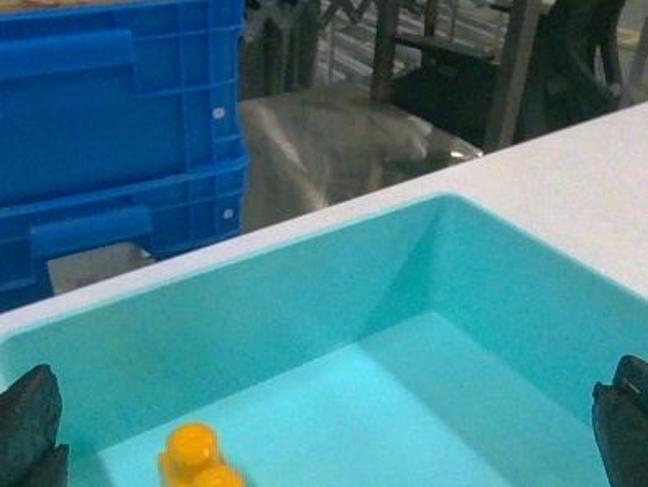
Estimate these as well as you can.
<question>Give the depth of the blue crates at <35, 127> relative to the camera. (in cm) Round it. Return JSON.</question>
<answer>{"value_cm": 51}</answer>
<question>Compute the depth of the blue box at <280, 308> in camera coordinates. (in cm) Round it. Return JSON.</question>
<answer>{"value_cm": 42}</answer>
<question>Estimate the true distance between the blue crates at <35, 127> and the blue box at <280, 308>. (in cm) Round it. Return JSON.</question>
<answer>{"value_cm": 26}</answer>
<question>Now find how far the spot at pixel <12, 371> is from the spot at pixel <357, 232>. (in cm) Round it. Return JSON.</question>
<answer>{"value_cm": 22}</answer>
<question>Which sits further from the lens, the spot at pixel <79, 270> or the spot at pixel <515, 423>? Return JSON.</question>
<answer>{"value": "spot at pixel <79, 270>"}</answer>
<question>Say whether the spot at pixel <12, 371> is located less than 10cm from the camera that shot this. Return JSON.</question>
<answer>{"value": false}</answer>
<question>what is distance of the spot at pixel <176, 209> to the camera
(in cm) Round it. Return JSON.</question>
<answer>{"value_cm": 61}</answer>
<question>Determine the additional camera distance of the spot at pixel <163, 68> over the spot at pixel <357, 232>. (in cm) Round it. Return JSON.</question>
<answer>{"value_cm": 11}</answer>
